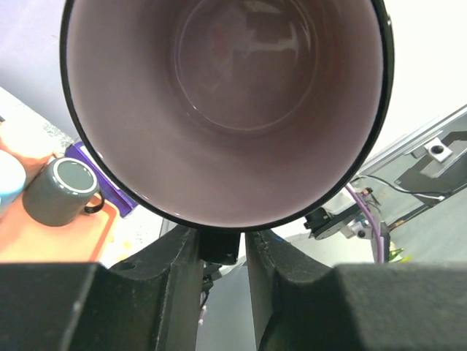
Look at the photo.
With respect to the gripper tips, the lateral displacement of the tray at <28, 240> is 12.1 inches left.
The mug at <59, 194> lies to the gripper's left.
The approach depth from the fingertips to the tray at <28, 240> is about 4.8 inches.
